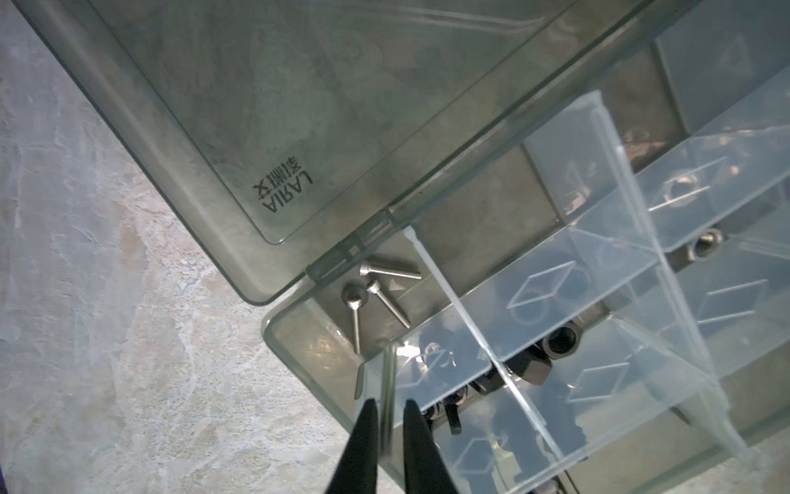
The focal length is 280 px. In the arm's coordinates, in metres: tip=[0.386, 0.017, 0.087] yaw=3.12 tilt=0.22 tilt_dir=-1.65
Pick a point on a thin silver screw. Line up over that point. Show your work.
Thin silver screw: pixel (356, 326)
Going straight down, the gripper lands at: (391, 403)
Offset right in the picture ≈ -0.020 m
Offset up in the picture ≈ -0.009 m, ignoring height (the point only appears above the landing spot because of the viewpoint)
Picture right, in the arm's axes = (cos(yaw), sin(yaw)) = (cos(3.12), sin(3.12)) = (-1.000, 0.022)
Picture up, in the arm's axes = (-sin(yaw), cos(yaw)) = (-0.022, -1.000)
Move = offset right · picture right + offset up · picture up = -0.020 · (-1.000, 0.022) + (-0.009) · (-0.022, -1.000) = (0.020, 0.009) m
New position = tip + move = (0.386, 0.017) + (0.020, 0.009) = (0.406, 0.026) m
Length of the move = √(0.020² + 0.009²) = 0.022 m
Lined up already (within 0.02 m)? 0.022 ≥ 0.02, so no
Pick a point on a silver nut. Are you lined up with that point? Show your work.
Silver nut: pixel (705, 248)
Going straight down, the gripper lands at: (391, 403)
Offset right in the picture ≈ 0.178 m
Offset up in the picture ≈ 0.034 m
Picture right, in the arm's axes = (cos(yaw), sin(yaw)) = (cos(3.12), sin(3.12)) = (-1.000, 0.022)
Picture up, in the arm's axes = (-sin(yaw), cos(yaw)) = (-0.022, -1.000)
Move = offset right · picture right + offset up · picture up = 0.178 · (-1.000, 0.022) + 0.034 · (-0.022, -1.000) = (-0.179, -0.030) m
New position = tip + move = (0.386, 0.017) + (-0.179, -0.030) = (0.207, -0.013) m
Length of the move = √((-0.179)² + (-0.030)²) = 0.181 m
Lined up (within 0.02 m)? 0.181 ≥ 0.02, so no
